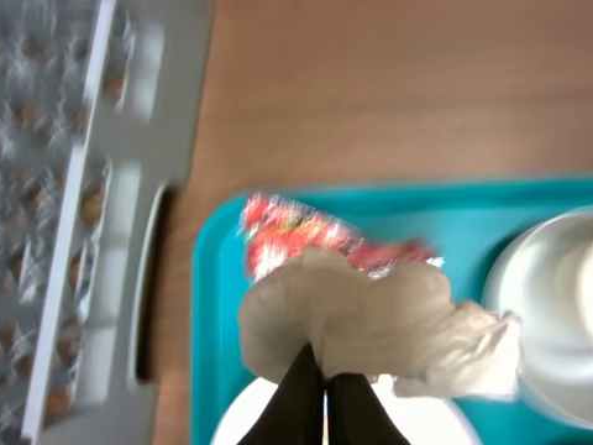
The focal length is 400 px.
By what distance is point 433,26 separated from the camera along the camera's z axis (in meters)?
0.298

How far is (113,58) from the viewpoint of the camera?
247 mm

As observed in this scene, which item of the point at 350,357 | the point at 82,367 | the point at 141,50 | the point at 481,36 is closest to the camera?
the point at 350,357

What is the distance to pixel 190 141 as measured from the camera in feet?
1.086

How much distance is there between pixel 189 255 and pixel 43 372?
12.7 cm

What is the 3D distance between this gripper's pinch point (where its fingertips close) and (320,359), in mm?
10

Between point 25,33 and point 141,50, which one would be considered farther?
point 25,33

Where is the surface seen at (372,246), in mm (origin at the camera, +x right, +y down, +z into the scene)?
(51, 16, 263)

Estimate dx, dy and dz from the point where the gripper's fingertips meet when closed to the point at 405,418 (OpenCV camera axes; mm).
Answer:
(67, 97, 169)

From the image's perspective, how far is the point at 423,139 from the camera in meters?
0.292

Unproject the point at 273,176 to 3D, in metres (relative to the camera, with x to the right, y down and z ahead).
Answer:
(-0.017, -0.036, 0.315)

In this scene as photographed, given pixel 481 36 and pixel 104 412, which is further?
pixel 481 36

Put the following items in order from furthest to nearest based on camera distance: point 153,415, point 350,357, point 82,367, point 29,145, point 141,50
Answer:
point 29,145, point 153,415, point 141,50, point 82,367, point 350,357

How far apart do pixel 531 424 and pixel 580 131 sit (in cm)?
20.3

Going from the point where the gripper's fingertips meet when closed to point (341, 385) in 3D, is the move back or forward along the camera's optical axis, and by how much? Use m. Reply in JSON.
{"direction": "back", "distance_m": 0.023}

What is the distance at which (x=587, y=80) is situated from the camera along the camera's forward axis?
268mm

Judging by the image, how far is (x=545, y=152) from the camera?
271 mm

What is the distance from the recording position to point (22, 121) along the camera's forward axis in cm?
35.5

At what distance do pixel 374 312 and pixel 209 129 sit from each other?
0.273 m

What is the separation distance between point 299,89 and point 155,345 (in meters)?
0.232

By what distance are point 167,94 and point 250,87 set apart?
6.6 cm

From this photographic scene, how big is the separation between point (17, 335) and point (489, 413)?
1.174 feet

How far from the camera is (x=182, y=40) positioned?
0.307 m

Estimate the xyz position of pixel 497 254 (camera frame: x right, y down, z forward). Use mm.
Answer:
(140, 22, 269)

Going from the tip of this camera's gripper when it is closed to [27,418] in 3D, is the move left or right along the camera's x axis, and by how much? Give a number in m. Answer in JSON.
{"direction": "left", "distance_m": 0.148}

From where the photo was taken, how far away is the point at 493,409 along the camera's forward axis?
259 mm
